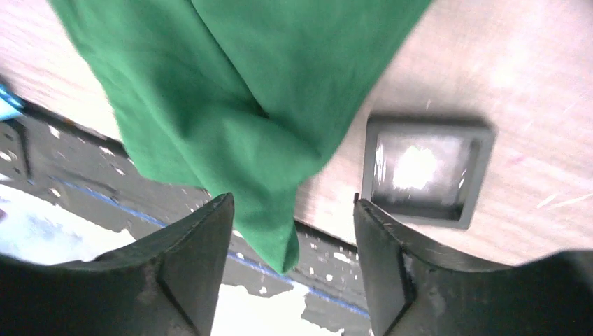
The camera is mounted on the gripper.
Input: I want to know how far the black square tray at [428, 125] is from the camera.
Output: 16.6 cm.
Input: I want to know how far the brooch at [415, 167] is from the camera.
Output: 19.7 cm.
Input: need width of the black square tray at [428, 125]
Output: 6.8 cm.
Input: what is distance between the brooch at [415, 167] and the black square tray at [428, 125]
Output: 3.9 cm.
